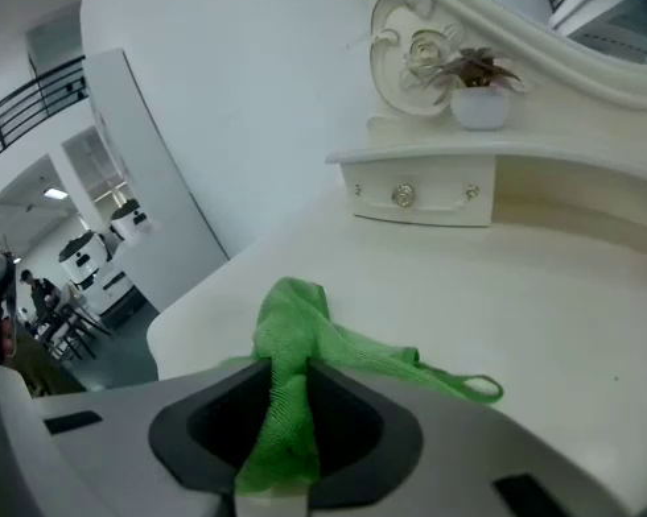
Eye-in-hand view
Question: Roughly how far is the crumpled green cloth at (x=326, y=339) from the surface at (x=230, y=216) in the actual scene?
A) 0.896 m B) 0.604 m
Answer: A

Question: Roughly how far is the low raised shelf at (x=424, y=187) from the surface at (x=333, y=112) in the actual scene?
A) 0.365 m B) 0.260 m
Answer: B

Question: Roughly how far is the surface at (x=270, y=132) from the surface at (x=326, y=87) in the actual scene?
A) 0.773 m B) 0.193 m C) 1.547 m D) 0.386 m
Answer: B

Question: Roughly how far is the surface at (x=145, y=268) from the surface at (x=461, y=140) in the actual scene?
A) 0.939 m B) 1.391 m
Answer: B

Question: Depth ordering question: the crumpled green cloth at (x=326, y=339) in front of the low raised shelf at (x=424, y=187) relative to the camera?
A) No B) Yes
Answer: B

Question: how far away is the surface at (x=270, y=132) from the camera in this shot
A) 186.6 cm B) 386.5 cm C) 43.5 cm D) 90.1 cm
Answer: C

